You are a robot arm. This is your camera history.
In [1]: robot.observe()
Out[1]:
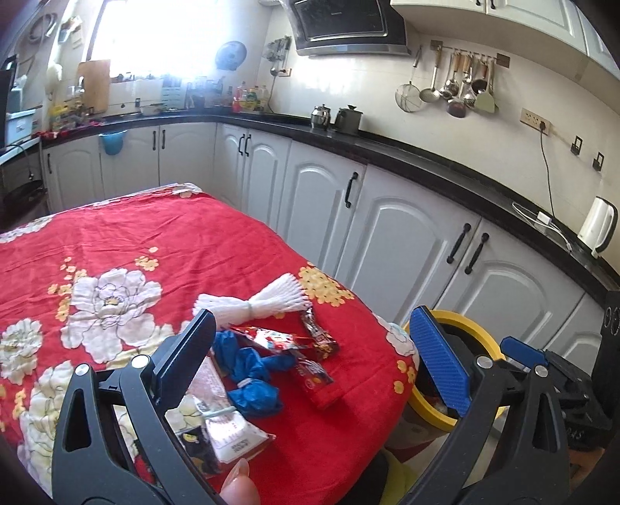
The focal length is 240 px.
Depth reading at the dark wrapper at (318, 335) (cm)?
27.5 cm
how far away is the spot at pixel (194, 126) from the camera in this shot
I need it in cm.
132.1 cm
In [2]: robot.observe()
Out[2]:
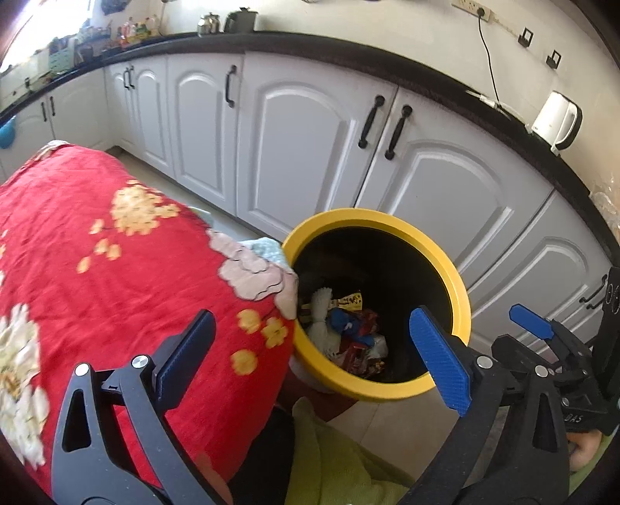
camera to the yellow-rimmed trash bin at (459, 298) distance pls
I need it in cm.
28.8 cm
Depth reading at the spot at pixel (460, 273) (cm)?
53.7 cm
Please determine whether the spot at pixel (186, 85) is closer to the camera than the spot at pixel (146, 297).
no
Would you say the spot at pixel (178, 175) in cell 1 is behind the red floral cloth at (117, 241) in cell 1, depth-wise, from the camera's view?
yes
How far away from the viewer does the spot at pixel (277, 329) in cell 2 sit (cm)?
17.6 cm
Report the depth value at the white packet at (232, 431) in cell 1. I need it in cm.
14.2 cm
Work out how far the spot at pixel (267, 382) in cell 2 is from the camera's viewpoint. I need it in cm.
15.4 cm
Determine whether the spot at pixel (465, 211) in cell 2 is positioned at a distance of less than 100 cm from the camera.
yes
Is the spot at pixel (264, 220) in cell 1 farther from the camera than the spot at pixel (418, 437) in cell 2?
yes
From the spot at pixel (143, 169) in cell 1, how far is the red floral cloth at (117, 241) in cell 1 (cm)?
121.4 cm
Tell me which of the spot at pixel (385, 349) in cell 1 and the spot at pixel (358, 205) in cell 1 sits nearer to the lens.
the spot at pixel (385, 349) in cell 1
